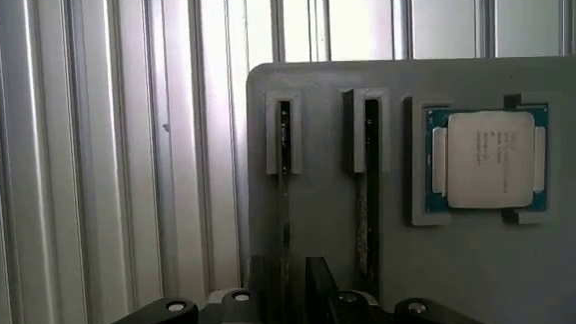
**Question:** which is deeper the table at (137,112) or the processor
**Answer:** table

